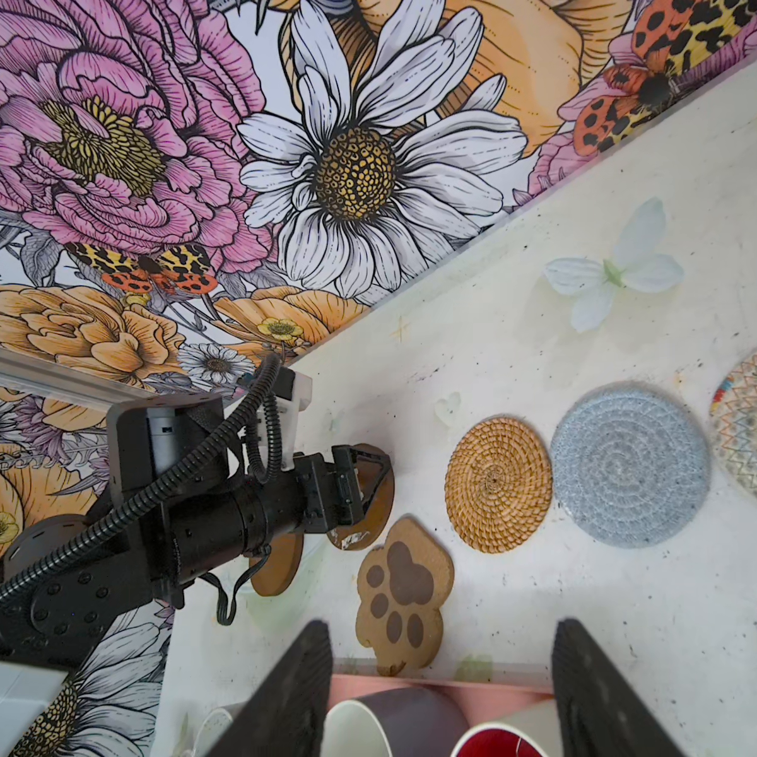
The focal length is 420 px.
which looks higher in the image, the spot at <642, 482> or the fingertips the spot at <642, 482>
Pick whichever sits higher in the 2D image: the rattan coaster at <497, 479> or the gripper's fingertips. the rattan coaster at <497, 479>
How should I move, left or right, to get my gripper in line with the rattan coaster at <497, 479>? right
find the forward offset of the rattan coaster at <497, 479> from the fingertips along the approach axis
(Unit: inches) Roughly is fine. 9
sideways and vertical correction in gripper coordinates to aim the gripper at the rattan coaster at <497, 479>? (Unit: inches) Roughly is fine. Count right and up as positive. (2, -5)
